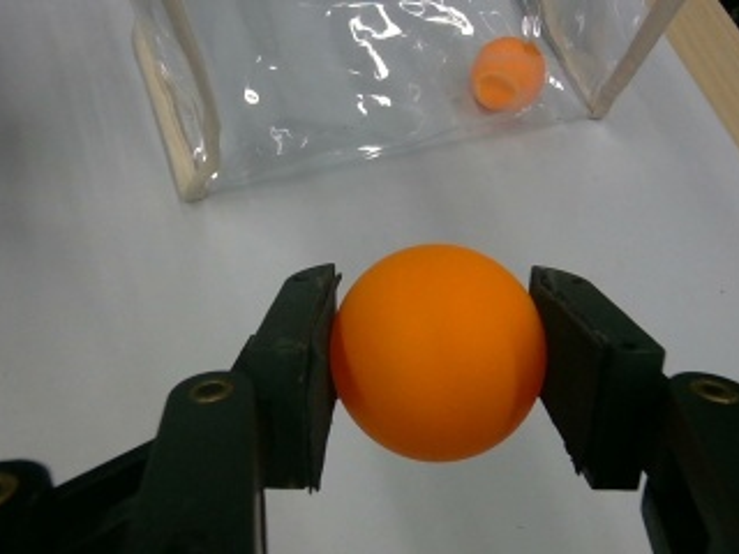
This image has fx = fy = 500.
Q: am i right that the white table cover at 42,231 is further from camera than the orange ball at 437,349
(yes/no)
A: Yes
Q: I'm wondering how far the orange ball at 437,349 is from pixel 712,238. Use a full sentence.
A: The estimated distance from the orange ball at 437,349 to pixel 712,238 is 29 cm.
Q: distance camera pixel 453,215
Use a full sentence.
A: Measured from the camera, pixel 453,215 is 26 cm away.
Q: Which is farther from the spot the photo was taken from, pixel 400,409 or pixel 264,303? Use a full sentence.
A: When pixel 400,409 and pixel 264,303 are compared by camera distance, the farther is pixel 264,303.
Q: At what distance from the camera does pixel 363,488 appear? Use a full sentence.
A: The distance from the camera to pixel 363,488 is 21 cm.
